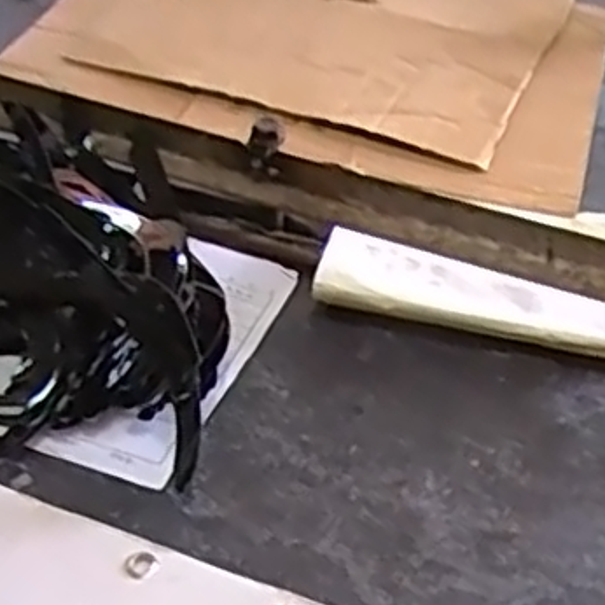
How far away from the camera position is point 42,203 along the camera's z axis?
671 millimetres

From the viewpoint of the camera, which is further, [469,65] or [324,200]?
[469,65]

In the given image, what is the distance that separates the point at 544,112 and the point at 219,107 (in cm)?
27.0

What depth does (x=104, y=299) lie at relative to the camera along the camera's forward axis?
0.623 m

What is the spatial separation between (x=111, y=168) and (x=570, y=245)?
31.7 centimetres

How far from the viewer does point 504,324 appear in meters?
0.691

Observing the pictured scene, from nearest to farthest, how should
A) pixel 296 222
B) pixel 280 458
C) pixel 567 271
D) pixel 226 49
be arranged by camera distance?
pixel 280 458
pixel 567 271
pixel 296 222
pixel 226 49

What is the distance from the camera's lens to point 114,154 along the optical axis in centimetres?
76.5

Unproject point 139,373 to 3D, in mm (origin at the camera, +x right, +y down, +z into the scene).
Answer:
(-94, 41, 616)

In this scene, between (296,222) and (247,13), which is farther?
(247,13)

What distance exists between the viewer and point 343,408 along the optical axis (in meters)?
0.644

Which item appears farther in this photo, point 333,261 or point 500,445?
point 333,261

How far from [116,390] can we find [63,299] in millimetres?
70

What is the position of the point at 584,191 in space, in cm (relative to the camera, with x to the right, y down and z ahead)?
(21.5, -8.3, 82.0)

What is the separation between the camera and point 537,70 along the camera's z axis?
3.127 feet

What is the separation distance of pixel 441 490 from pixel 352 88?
0.410 meters

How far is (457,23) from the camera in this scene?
993 mm

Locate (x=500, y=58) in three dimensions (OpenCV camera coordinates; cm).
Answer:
(17.4, -21.1, 96.0)

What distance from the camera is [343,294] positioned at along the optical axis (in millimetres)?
690

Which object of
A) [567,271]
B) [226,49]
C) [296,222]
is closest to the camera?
[567,271]

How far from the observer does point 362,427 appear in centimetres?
63.5

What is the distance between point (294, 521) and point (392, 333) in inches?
6.90

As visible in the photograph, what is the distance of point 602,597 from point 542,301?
0.746 ft
